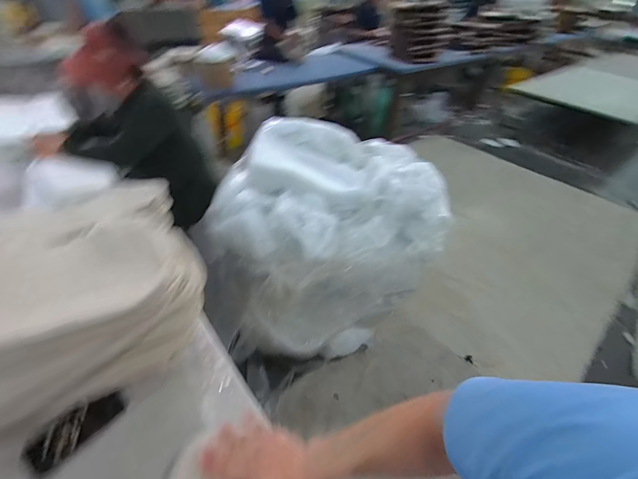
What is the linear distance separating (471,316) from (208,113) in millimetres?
2388

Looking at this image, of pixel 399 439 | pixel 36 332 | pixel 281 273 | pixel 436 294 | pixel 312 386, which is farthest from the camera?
pixel 436 294

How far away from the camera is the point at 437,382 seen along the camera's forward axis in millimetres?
1441

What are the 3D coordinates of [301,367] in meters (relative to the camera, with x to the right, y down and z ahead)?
(-0.079, 0.573, 1.401)

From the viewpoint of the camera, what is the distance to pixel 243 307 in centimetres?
131.3

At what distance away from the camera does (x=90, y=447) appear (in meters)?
0.599

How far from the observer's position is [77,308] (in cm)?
59.0

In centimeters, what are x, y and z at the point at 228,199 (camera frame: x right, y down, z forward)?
(-38.4, -17.0, 132.9)

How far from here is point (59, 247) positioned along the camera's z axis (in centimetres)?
72.1

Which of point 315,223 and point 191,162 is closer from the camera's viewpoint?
point 315,223

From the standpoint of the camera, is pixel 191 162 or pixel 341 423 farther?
pixel 191 162

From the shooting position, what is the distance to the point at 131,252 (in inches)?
27.15

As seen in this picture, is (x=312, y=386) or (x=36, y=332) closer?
(x=36, y=332)

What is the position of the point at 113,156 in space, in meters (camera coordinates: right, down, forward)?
(-0.913, -0.367, 1.391)

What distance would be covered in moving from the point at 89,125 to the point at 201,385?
124.7 cm

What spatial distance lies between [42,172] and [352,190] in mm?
1231

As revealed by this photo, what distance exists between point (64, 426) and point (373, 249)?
108.4 cm

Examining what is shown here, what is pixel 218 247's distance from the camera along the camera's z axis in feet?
4.216

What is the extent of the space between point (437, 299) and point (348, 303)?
1.715 feet

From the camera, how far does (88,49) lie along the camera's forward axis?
119.9cm

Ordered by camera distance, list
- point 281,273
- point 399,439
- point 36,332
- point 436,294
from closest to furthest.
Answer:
point 399,439 → point 36,332 → point 281,273 → point 436,294

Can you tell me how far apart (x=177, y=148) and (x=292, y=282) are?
2.833ft

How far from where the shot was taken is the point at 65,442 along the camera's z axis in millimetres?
598
